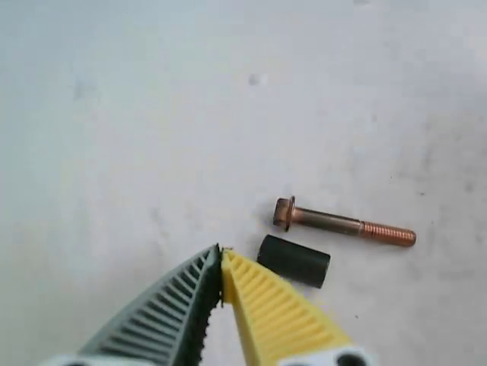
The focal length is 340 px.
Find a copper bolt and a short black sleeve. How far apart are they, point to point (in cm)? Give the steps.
Copper bolt: pixel (344, 224), depth ≈ 18.1 cm
Short black sleeve: pixel (294, 261), depth ≈ 17.1 cm
Offset in the image plane ≈ 3.2 cm
Depth offset = 18.1 - 17.1 = 1.0 cm
Total distance = √(offset in the image plane² + depth offset²) = √(3.2² + 1.0²) = 3.4 cm
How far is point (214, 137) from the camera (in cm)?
23.3
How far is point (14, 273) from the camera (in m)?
0.20
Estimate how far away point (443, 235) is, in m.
0.18
